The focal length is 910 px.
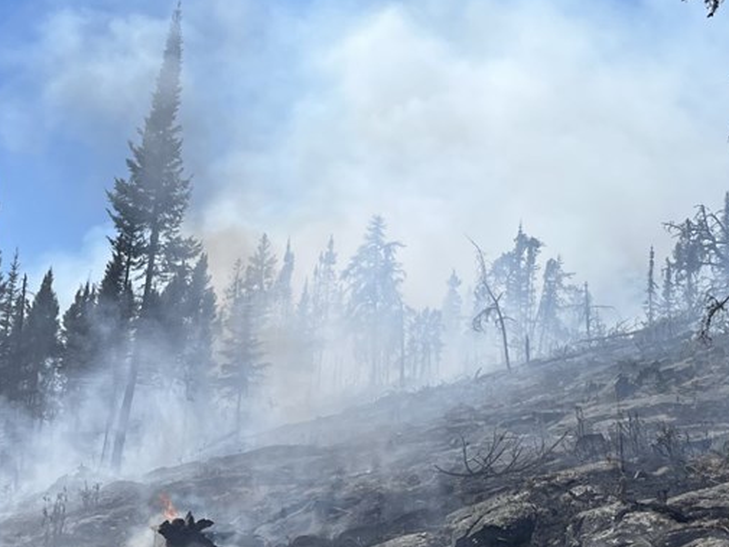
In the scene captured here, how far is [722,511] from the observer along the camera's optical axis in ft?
28.8

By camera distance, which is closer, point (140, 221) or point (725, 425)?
point (725, 425)

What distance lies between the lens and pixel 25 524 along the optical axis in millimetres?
27688

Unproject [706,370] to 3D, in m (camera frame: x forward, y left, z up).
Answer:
(33.16, -12.76, -3.56)

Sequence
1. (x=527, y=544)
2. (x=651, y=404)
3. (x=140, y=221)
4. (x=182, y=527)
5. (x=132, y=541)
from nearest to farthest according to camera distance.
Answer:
(x=527, y=544) < (x=182, y=527) < (x=132, y=541) < (x=651, y=404) < (x=140, y=221)

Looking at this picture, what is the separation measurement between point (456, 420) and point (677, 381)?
912 cm

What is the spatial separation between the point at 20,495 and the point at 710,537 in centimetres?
4631

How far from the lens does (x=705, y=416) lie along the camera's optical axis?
76.5 ft

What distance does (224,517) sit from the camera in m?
22.6

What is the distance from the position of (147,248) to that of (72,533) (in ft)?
86.9

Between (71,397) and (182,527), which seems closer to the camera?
(182,527)

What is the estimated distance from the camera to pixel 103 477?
157 feet

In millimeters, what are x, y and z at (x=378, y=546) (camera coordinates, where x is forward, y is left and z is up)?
(11537, -223, -3339)

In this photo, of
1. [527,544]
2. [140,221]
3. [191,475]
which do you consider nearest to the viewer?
[527,544]

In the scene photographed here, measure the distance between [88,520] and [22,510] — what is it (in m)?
13.4

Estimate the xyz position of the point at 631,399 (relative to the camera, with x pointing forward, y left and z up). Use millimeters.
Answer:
(30680, -9156, -4234)

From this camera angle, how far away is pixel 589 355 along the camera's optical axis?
5847 centimetres

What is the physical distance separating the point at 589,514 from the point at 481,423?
24251 mm

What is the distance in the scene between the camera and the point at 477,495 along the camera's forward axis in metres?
13.4

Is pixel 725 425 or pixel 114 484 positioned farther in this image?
pixel 114 484

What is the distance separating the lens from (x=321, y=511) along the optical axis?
18774mm

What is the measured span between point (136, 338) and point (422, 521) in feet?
110

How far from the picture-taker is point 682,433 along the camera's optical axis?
20480 mm
